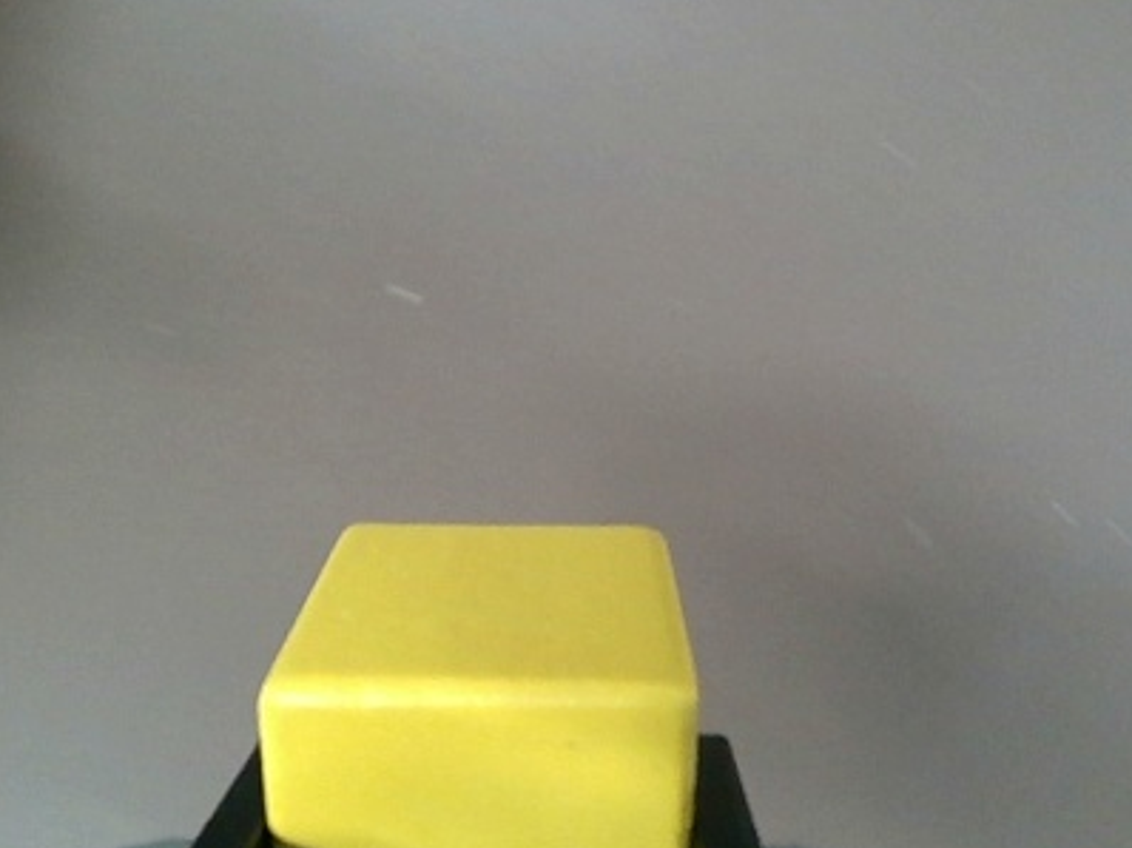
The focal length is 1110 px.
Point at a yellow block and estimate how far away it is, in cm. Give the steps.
Pixel: (476, 701)
Opposite edges: (265, 781), (692, 781)
Apparent size = 692 - 265 = 427 px
True size ≈ 5.1 cm
Distance = focal length · true size / apparent size = 1110 · 5.1 / 427 = 13.3 cm
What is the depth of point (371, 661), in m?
0.14
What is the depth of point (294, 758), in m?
0.13
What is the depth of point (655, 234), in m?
0.41
